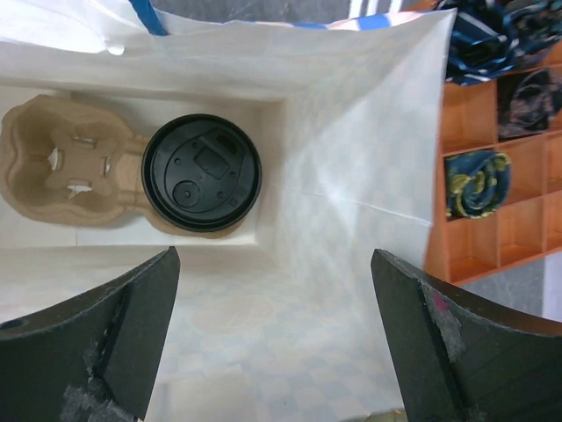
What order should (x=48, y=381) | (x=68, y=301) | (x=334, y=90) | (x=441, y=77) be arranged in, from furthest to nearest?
1. (x=334, y=90)
2. (x=441, y=77)
3. (x=68, y=301)
4. (x=48, y=381)

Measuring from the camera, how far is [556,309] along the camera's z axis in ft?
1.860

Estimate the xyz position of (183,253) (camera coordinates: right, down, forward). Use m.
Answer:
(-0.096, 0.042, 0.343)

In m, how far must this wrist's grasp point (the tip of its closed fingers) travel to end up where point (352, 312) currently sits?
0.069

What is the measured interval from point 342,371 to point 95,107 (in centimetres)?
28.8

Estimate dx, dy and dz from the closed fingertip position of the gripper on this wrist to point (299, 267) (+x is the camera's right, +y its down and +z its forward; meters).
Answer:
(0.017, 0.021, 0.110)

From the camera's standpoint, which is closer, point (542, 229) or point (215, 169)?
point (215, 169)

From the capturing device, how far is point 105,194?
0.321 m

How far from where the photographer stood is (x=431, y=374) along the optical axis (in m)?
0.094

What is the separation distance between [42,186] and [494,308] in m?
0.348

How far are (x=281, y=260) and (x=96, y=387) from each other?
0.718ft

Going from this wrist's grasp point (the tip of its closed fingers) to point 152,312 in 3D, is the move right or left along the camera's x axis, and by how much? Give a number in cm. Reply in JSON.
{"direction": "left", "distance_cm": 4.2}

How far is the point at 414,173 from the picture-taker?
0.453ft

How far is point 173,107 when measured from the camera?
0.352 metres

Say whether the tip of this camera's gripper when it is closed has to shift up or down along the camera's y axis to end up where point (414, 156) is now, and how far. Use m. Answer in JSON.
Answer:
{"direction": "up", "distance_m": 0.043}

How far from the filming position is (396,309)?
0.397 feet

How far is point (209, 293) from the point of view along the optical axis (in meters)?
0.243

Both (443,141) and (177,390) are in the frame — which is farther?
(443,141)

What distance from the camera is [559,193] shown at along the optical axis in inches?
20.45

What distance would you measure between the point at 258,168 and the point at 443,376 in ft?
0.672

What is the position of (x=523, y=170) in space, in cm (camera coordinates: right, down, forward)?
(34.7, -5.8, 48.3)

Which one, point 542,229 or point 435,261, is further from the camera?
point 542,229

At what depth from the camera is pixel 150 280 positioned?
11.8 cm

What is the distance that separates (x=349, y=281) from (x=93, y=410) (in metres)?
0.140

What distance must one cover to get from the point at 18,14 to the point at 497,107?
467mm

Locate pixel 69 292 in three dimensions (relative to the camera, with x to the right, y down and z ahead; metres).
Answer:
(-0.140, 0.054, 0.227)

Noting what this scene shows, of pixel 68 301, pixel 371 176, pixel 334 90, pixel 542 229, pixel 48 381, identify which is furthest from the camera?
pixel 542 229
